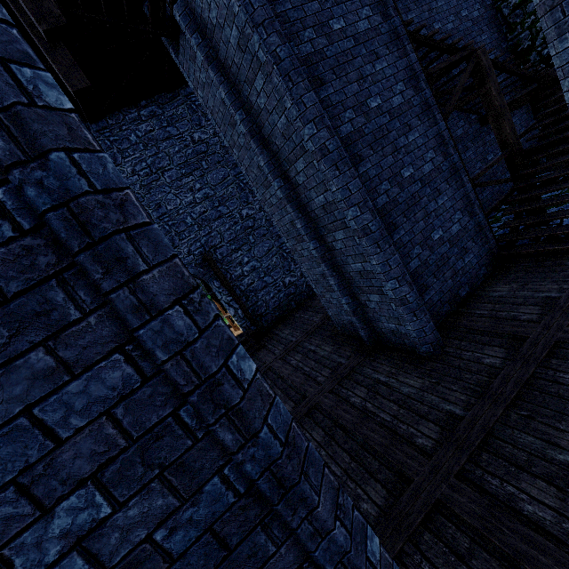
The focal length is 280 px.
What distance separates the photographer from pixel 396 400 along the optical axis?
504 cm

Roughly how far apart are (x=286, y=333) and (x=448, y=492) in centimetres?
750

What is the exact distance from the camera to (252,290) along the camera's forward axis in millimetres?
12070

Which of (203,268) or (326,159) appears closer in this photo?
(326,159)

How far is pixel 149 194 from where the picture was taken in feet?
34.8

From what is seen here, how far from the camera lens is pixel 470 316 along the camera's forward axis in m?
5.89

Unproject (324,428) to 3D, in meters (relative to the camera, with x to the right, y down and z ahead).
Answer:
(0.75, 2.75, 5.41)

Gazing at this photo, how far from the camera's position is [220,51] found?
17.0ft

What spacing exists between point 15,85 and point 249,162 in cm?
609

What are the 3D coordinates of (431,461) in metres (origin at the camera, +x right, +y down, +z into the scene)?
(1.96, 2.36, 3.78)

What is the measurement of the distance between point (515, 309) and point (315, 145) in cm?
480

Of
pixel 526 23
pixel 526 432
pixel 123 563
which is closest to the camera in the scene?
pixel 123 563

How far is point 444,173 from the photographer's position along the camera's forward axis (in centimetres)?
629

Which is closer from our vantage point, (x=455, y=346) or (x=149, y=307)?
(x=149, y=307)

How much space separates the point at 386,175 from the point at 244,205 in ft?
24.2

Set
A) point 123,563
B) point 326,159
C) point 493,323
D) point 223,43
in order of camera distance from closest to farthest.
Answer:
point 123,563 < point 326,159 < point 223,43 < point 493,323

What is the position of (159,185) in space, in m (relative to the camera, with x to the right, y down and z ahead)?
(-4.71, -3.74, 10.73)

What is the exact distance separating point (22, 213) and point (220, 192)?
11.2 meters

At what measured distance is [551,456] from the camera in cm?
316

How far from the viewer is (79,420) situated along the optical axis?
1154 mm

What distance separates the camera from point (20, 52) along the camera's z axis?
1.16 metres

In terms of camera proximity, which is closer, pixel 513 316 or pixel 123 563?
pixel 123 563

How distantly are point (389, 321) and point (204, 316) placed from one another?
525 cm
